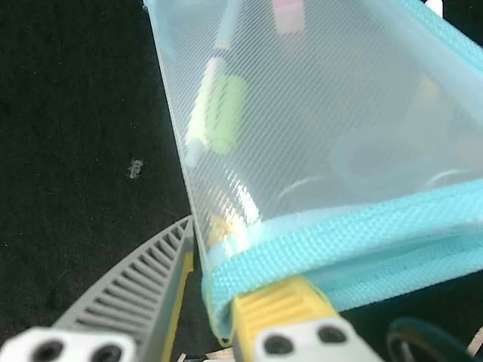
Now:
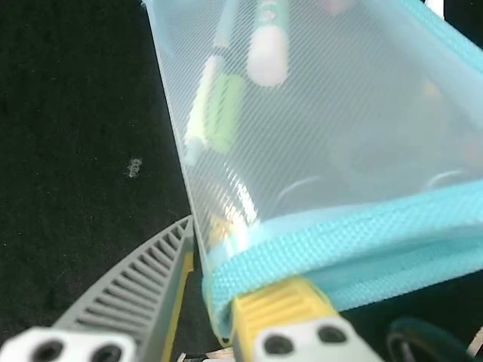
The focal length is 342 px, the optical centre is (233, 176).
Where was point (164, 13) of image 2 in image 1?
[165, 15]
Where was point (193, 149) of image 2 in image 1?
[194, 150]
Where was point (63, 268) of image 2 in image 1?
[64, 268]
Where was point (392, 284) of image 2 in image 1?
[390, 286]
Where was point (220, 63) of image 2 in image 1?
[221, 65]
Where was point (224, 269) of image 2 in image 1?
[224, 269]
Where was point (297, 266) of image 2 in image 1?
[297, 265]
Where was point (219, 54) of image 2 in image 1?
[219, 56]
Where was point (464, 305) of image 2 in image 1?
[463, 306]
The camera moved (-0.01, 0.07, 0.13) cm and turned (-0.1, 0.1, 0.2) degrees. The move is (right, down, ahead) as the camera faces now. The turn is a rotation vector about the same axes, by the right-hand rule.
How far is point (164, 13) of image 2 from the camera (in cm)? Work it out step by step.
Same point in image 1: (165, 15)
Lens distortion: small
Corrected for the turn = (165, 15) rotated by (0.1, -0.1, -0.2) degrees = (164, 14)
Shift in y = 14 - 13 = 1 px, too small to triangulate
Depth ≈ 21.7 cm
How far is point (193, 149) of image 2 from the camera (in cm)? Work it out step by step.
Same point in image 1: (194, 150)
Lens distortion: small
Corrected for the turn = (194, 150) rotated by (0.1, -0.1, -0.2) degrees = (193, 150)
Shift in y = 150 - 149 = 1 px, too small to triangulate
Depth ≈ 16.1 cm
